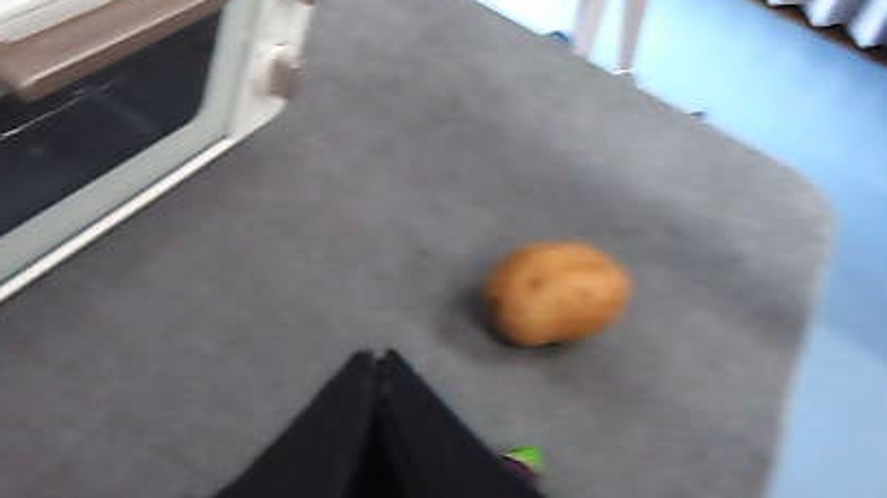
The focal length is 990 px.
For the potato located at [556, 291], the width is 60mm.
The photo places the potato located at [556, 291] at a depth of 591mm.
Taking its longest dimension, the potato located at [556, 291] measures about 96mm.
